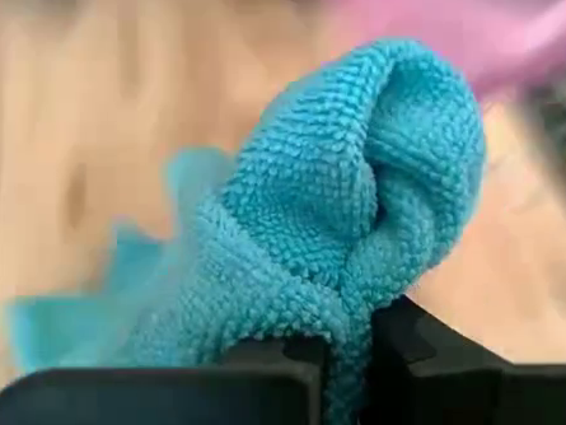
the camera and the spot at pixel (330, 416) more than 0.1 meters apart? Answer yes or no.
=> No.
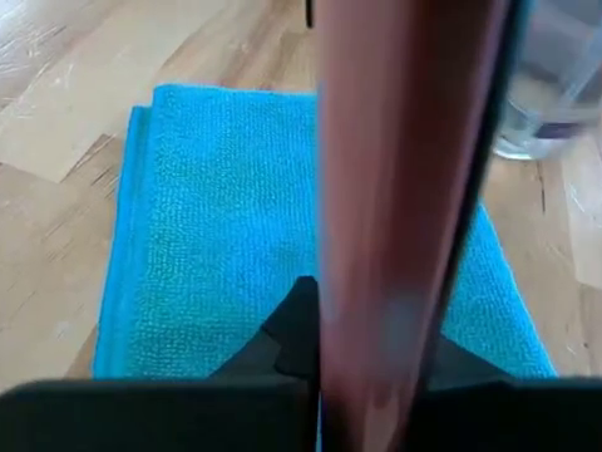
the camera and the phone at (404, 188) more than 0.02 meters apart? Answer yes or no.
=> Yes.
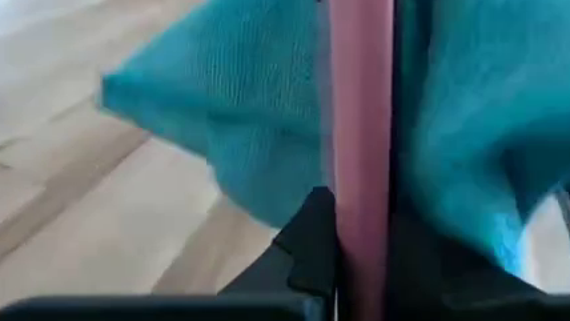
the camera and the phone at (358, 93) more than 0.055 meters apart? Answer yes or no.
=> Yes.
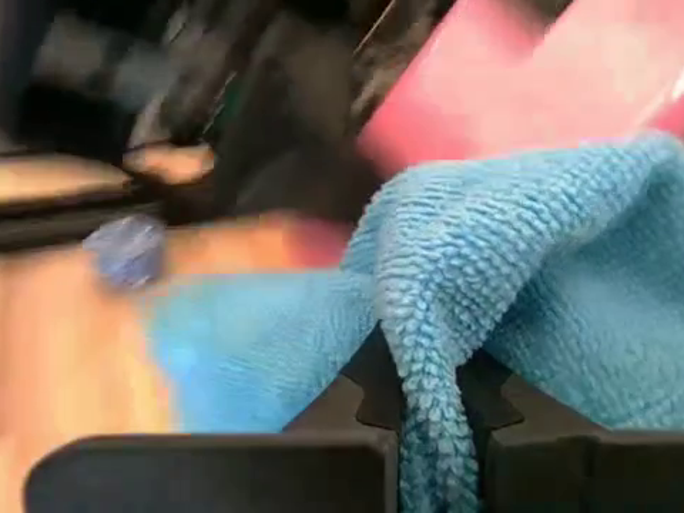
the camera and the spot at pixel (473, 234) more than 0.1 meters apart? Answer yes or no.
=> No.
